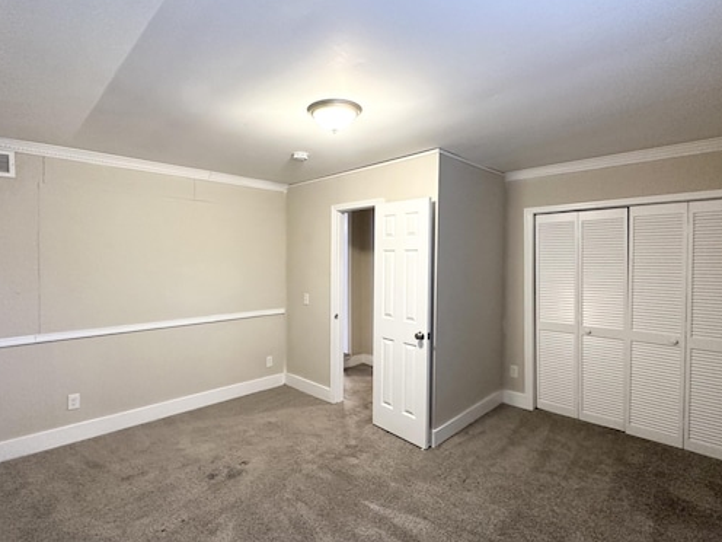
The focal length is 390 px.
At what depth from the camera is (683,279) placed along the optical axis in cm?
333

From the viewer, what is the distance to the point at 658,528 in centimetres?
236

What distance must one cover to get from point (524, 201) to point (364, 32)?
3.05 meters

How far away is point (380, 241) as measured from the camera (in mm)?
3540

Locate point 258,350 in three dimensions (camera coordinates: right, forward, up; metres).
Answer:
(-1.21, 4.43, -0.91)

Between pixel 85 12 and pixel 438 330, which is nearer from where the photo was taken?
pixel 85 12

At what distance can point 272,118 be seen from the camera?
7.99ft

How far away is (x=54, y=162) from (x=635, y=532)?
4700 millimetres

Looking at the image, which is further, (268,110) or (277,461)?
(277,461)

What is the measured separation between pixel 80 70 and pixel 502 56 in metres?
1.98

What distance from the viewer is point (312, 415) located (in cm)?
377

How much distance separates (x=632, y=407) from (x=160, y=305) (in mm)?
4404

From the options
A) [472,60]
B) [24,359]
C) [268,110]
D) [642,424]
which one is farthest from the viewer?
[642,424]

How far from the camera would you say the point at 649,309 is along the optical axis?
349 cm

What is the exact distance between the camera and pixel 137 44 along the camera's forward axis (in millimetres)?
1543

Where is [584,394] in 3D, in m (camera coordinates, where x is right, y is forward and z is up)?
(2.10, 3.84, -1.16)

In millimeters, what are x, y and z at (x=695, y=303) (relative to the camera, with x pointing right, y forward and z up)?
(2657, 3292, -255)

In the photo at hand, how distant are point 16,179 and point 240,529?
2977 mm

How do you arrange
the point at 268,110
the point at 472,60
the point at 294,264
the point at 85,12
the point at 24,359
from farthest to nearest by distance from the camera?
the point at 294,264 → the point at 24,359 → the point at 268,110 → the point at 472,60 → the point at 85,12

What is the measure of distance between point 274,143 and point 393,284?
1.56 m

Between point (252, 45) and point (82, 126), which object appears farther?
point (82, 126)

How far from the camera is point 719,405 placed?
126 inches

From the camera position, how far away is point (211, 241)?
3.98 m
